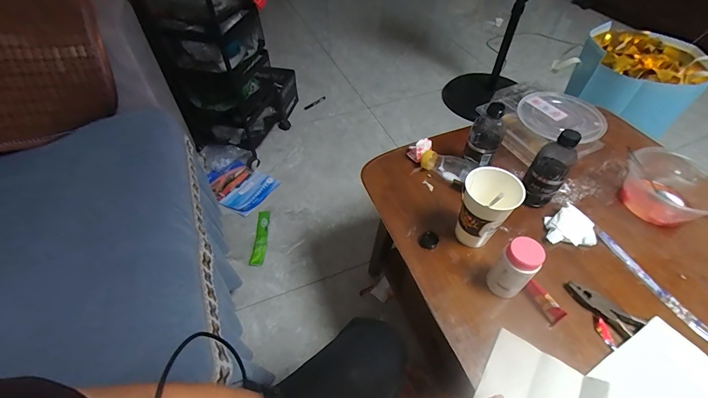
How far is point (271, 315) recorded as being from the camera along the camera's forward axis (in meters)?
0.950

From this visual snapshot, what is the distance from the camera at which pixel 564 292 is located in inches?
20.77

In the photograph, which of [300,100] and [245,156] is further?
[300,100]

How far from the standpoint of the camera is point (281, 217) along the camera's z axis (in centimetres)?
119.2

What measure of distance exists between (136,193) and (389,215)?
21.87 inches

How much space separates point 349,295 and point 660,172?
31.71 inches

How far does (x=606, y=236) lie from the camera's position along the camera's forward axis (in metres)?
0.588

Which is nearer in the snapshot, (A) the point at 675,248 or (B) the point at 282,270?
(A) the point at 675,248

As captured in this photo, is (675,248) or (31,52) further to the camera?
(31,52)

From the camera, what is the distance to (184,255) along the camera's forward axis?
64.0 cm

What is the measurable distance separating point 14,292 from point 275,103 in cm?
107.6

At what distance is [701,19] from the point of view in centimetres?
187.8

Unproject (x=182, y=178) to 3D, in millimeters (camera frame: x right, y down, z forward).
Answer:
(-439, -52, 838)

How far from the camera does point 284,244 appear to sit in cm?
111.8

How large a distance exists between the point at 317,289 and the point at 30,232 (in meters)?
0.693

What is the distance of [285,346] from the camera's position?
901 millimetres

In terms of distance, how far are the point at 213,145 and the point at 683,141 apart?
2.030m

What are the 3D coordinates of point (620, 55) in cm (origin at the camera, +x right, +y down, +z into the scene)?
(92.0, -49.6, 112.9)

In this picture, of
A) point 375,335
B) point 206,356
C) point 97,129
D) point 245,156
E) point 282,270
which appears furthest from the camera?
point 245,156

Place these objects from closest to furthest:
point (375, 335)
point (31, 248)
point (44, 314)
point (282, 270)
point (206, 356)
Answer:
point (375, 335) < point (206, 356) < point (44, 314) < point (31, 248) < point (282, 270)

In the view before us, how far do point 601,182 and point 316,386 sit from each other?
0.685m

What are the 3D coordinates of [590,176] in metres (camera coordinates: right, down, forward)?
(0.507, -0.048, 0.699)

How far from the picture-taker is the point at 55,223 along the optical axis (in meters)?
0.711
